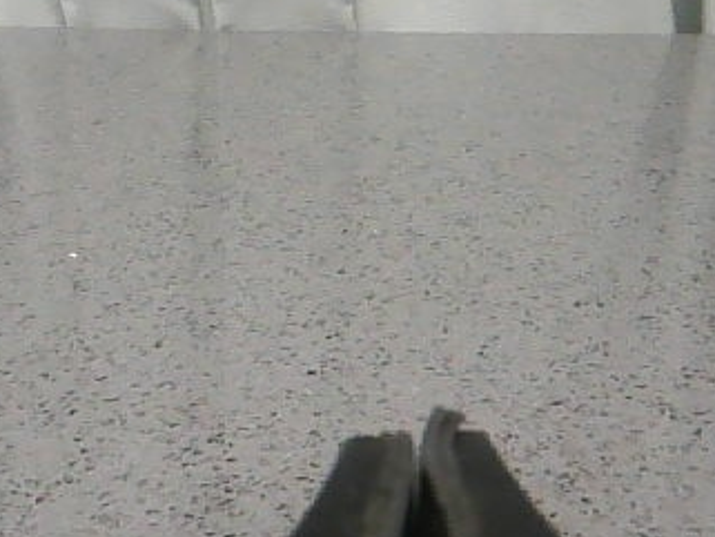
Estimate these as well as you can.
(1) Between the surface at <707, 288> and the surface at <517, 170>, which is further from where the shot was taken?
Solution: the surface at <517, 170>
(2) The surface at <38, 183> or the surface at <673, 337>, which one's closer?
Solution: the surface at <673, 337>
(3) Range to the surface at <504, 223>? (Unit: cm)
Solution: approximately 39.5 cm
